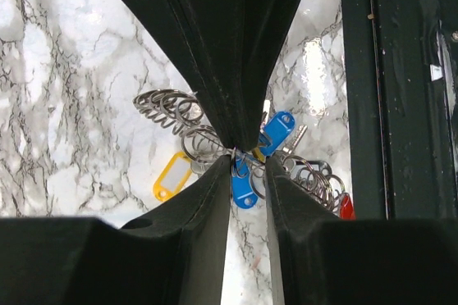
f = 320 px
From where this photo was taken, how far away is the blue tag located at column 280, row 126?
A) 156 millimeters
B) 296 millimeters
B
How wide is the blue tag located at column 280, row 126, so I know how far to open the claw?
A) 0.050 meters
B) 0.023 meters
B
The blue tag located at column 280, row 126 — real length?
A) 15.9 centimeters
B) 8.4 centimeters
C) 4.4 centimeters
C
